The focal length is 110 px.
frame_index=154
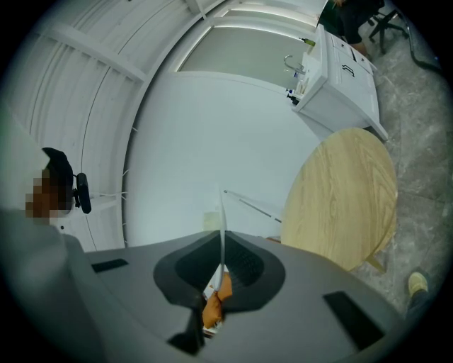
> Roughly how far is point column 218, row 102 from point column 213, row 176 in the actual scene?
72.4 cm
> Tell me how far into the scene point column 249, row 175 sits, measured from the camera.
94.1 cm
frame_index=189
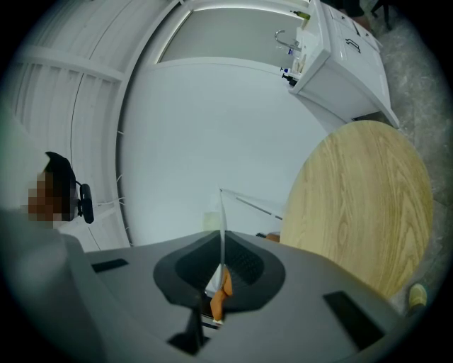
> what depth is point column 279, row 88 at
59.3 cm
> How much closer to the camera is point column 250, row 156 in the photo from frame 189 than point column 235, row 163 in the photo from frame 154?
16.7 cm
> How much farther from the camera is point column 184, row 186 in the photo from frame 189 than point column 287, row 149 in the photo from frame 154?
13.3 cm
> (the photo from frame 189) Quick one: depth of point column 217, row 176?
88.0 cm
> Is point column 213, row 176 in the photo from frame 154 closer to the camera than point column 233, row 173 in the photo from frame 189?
Nope
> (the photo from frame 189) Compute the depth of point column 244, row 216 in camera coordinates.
92.7 cm
